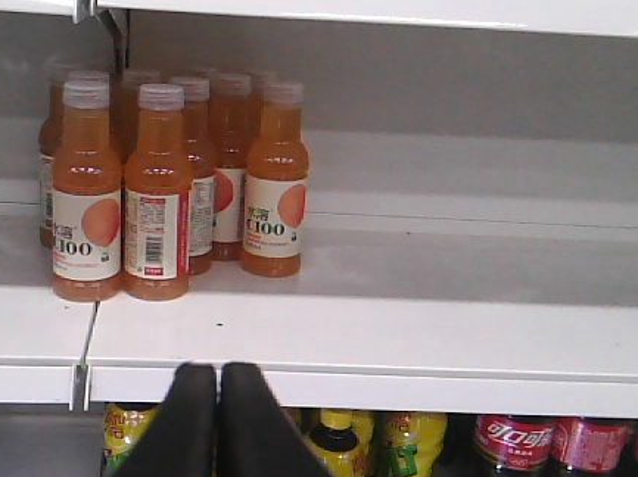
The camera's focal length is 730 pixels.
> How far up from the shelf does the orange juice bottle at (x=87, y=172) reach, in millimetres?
190 mm.
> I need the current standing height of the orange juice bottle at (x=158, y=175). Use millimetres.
191 mm.
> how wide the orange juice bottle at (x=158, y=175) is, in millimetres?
57 mm.
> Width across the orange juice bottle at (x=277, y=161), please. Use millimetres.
58 mm.
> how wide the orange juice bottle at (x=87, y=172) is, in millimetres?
59 mm.
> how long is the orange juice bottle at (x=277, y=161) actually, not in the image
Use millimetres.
197 mm.
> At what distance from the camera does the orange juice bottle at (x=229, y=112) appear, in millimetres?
751 mm.
